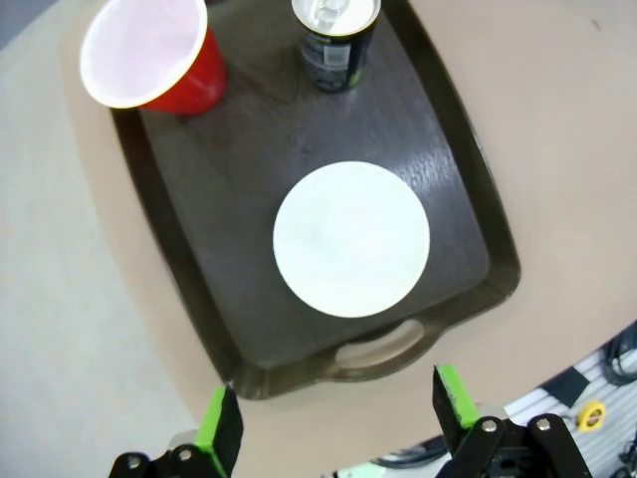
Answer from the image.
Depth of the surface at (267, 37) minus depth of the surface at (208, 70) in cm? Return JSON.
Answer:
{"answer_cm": 6.2}
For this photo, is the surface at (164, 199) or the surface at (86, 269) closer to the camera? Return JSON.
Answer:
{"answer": "surface at (164, 199)"}
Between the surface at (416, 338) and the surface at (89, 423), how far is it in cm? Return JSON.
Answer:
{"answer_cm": 153.4}
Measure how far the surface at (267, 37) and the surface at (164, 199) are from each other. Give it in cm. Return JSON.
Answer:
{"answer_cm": 17.6}
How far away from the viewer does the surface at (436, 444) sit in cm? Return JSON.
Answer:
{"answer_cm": 44.8}
